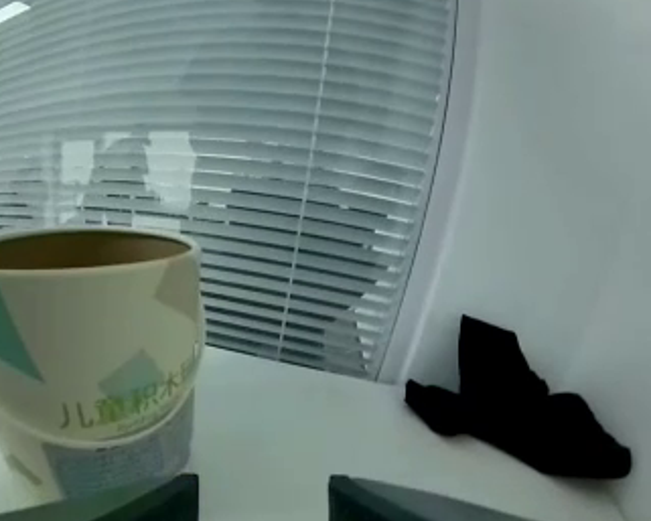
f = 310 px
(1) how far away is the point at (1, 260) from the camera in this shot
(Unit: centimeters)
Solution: The camera is 16.7 cm from the point at (1, 260).
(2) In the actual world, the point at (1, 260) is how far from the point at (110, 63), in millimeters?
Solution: It comes to 401 mm.
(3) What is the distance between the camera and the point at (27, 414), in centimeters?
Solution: 10.4 cm or so.
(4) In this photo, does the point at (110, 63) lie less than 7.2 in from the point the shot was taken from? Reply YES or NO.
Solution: NO
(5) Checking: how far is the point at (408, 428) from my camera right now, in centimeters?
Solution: 33.8 cm or so.
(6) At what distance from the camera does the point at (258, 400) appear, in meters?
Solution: Estimated at 0.332 m.
